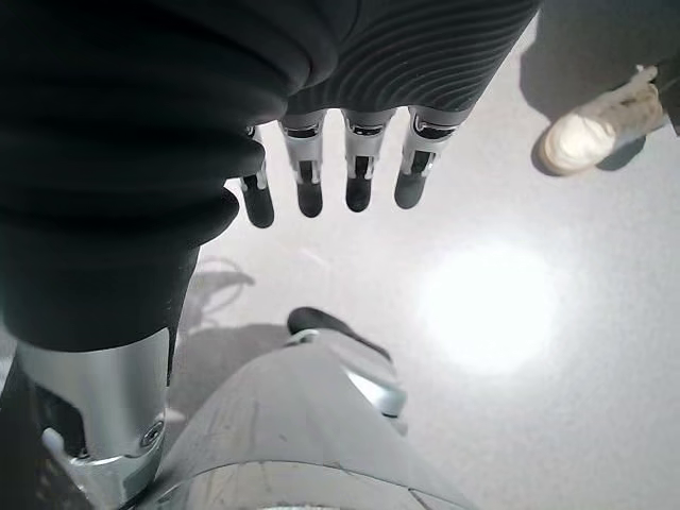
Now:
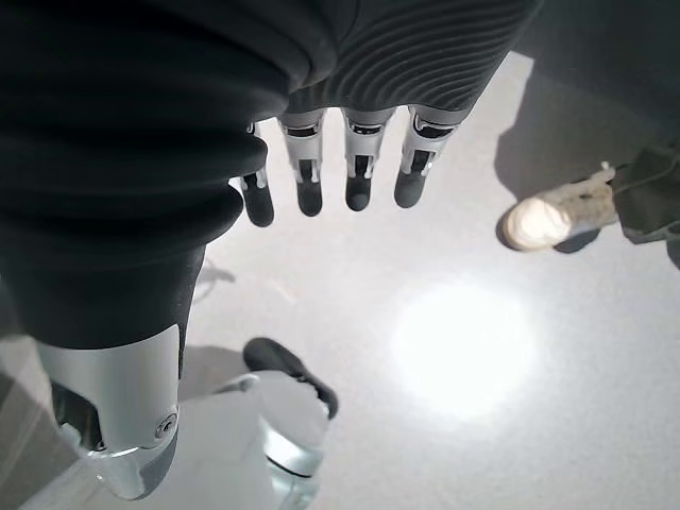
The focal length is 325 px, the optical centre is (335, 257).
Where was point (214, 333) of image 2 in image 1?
[254, 310]
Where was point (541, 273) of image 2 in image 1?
[586, 196]
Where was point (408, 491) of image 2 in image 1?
[475, 435]
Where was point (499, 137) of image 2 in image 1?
[521, 56]
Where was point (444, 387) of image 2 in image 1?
[498, 329]
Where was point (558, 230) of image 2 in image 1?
[602, 144]
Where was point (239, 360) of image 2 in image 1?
[285, 332]
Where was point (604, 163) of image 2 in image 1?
[638, 66]
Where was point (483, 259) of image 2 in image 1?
[522, 191]
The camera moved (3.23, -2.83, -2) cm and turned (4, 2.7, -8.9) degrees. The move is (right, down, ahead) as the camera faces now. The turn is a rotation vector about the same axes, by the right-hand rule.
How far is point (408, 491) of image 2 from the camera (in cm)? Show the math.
Same point in image 1: (475, 435)
Lens distortion: small
Corrected for the turn = (475, 435) rotated by (-4, -2.7, 8.9) degrees = (431, 481)
Shift in x = 431 - 408 = 23 px
Pixels from centre = 431 - 335 = 96 px
Depth = (focal length × move right - pixels from centre × move ahead) / shift = (325 × 3.23 - 96 × (-2)) / 23 = (1049.75 - (-192)) / 23 = 1241.75 / 23 = 54.0 cm
